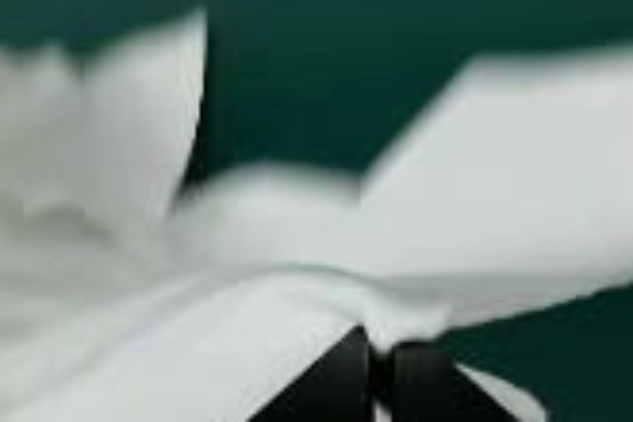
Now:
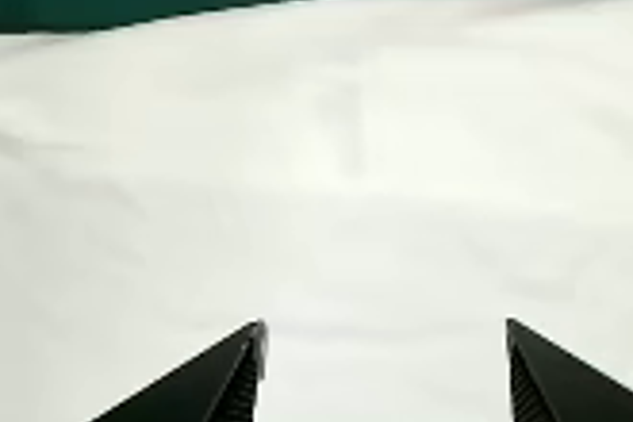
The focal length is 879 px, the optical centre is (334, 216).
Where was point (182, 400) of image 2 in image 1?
on the gripper
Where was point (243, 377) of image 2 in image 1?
on the gripper
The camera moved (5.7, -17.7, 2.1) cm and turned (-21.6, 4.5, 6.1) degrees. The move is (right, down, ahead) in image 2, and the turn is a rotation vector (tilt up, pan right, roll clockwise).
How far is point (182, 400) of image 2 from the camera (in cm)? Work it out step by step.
Match in image 1: it moves with the camera, so can't triangulate
Depth by eye ≈ 12.9 cm
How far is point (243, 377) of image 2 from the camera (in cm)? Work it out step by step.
Match in image 1: it moves with the camera, so can't triangulate
Depth by eye ≈ 15.1 cm
